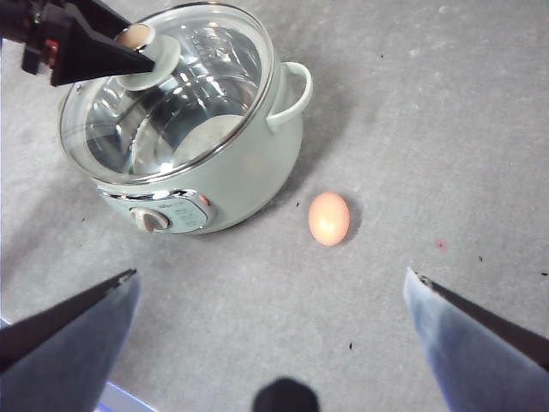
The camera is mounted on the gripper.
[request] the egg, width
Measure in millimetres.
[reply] I'd put it at 43 millimeters.
